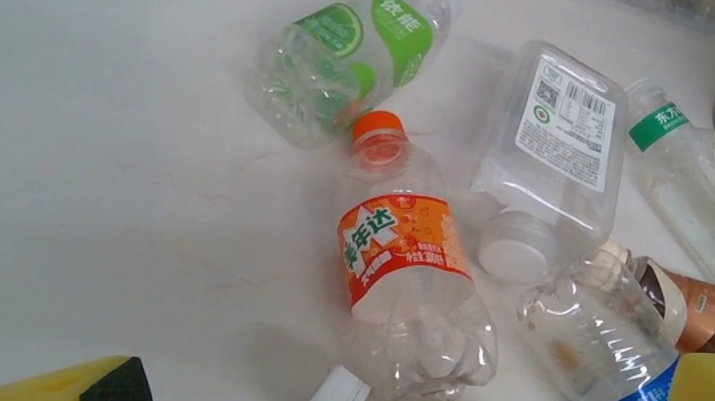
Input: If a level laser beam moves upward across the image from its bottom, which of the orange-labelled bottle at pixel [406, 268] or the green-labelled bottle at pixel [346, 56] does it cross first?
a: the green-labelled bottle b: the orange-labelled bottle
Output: b
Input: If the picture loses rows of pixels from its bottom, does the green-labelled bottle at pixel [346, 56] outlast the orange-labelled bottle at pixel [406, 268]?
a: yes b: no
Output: a
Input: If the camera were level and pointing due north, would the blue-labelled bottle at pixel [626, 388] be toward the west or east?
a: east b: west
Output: a
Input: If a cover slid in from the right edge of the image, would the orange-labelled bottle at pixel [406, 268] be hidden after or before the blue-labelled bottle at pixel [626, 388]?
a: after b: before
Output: a
